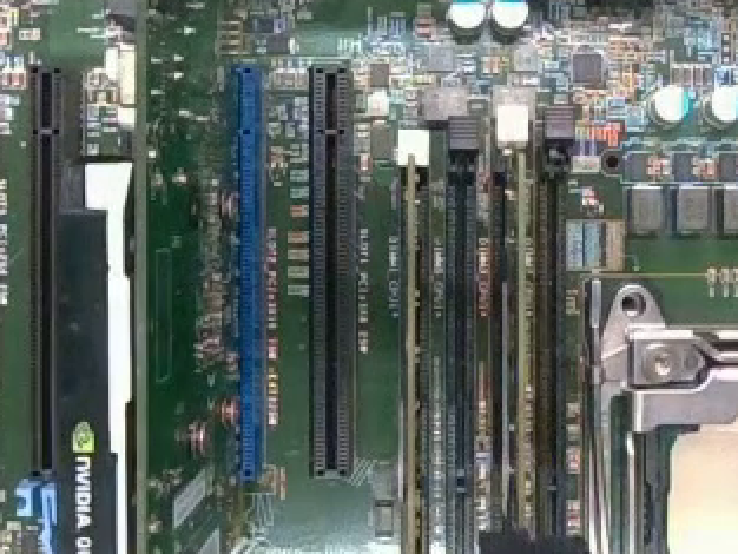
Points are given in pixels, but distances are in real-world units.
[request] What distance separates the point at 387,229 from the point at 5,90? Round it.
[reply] 9 centimetres.
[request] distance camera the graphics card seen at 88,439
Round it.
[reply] 15 centimetres.
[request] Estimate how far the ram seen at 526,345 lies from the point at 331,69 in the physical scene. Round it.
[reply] 7 centimetres.
